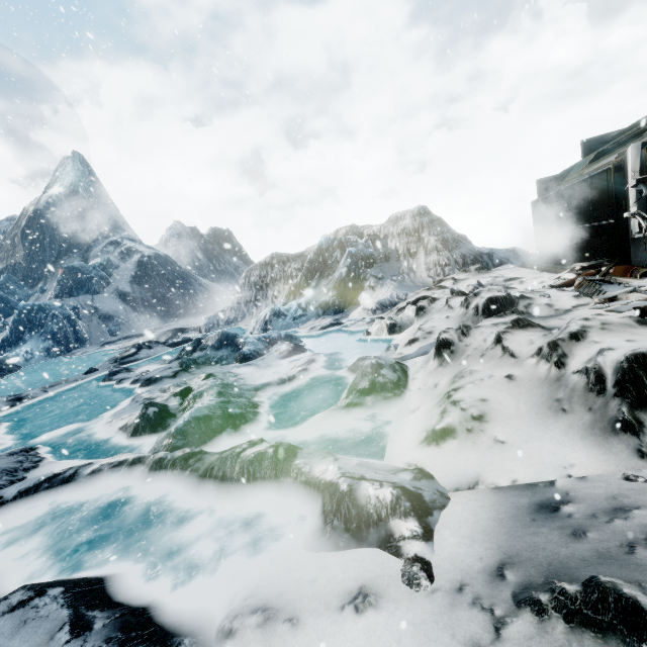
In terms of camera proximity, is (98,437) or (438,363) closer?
(438,363)

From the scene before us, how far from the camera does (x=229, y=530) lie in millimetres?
4000

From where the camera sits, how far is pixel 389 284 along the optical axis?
19.1 metres

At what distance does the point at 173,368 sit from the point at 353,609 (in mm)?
11154

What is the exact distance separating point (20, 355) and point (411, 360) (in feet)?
122

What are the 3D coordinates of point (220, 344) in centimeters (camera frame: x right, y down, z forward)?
(-412, 83, 1300)

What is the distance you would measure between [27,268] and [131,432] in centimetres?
5935

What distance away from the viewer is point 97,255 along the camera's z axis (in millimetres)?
48125

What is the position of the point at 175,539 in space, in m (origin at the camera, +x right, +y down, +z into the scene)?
(-1.89, 2.76, 4.14)

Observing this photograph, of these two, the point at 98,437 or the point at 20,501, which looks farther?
the point at 98,437

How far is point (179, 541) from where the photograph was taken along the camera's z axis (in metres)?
4.09

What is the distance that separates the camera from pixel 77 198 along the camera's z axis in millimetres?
56469

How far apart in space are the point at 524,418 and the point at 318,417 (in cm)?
350

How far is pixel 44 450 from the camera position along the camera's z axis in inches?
299

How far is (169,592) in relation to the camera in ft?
10.9

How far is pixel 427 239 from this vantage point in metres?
20.3

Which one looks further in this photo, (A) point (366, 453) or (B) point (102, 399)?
(B) point (102, 399)

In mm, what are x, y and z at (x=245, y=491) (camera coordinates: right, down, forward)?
(-1073, 2305, 4430)

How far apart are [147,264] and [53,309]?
12.8 metres

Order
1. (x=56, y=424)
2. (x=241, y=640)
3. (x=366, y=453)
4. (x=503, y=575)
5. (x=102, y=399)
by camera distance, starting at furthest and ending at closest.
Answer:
(x=102, y=399) → (x=56, y=424) → (x=366, y=453) → (x=241, y=640) → (x=503, y=575)

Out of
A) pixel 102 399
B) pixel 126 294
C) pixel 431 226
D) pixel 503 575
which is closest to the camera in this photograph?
pixel 503 575

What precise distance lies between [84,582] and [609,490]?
4.95 m

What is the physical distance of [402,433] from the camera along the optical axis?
4.99 m
